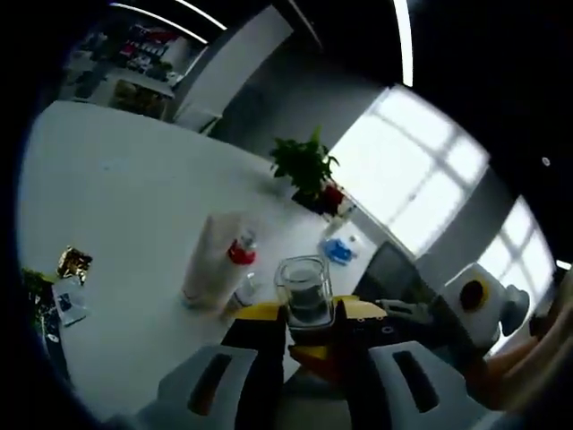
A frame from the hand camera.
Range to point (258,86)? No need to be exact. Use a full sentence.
Point (258,86) is at a depth of 99 in.

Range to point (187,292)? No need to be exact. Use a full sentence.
Point (187,292) is at a depth of 9 in.

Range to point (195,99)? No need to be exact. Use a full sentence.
Point (195,99) is at a depth of 70 in.

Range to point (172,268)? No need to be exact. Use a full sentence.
Point (172,268) is at a depth of 10 in.

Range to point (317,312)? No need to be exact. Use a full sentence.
Point (317,312) is at a depth of 4 in.

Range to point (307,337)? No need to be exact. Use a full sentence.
Point (307,337) is at a depth of 4 in.

